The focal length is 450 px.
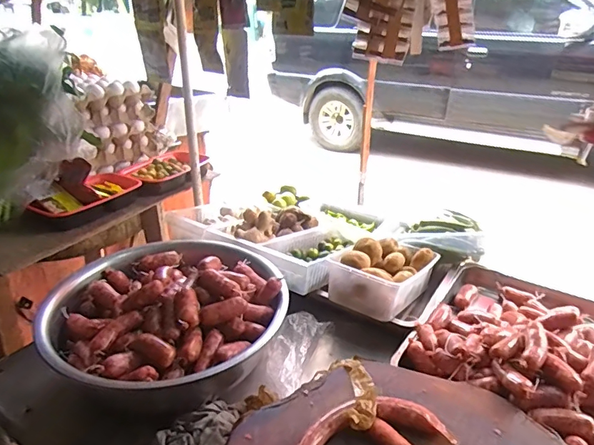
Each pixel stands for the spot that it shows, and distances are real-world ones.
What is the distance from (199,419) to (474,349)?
16.16 inches

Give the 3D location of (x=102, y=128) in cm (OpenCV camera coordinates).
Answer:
(-44.4, -21.5, 104.4)

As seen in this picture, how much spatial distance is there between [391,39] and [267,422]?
59.9 centimetres

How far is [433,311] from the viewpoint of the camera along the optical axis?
2.666 ft

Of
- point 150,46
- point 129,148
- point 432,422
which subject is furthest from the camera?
point 129,148

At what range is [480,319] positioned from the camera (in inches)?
29.10

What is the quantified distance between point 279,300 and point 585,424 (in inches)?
17.32

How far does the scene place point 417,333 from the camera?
756 mm

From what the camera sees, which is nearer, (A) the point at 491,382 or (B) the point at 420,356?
(A) the point at 491,382

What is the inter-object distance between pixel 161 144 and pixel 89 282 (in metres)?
0.813

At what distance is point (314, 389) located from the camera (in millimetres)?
586

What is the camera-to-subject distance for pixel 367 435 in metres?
0.517

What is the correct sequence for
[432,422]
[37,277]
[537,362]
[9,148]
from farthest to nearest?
[37,277]
[9,148]
[537,362]
[432,422]

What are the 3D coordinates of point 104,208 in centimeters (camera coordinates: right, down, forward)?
(-38.4, -2.9, 91.1)

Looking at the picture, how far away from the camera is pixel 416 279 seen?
31.97 inches

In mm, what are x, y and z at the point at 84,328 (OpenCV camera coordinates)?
(-318, 159, 682)

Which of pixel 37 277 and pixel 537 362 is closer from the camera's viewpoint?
pixel 537 362

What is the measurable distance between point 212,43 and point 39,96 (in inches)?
12.75

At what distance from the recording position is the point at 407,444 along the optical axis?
48.8 centimetres

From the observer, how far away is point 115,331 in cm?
65.5

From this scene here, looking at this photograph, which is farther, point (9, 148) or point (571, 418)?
point (9, 148)

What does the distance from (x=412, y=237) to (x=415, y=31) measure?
1.447 feet

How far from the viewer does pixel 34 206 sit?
2.892 ft
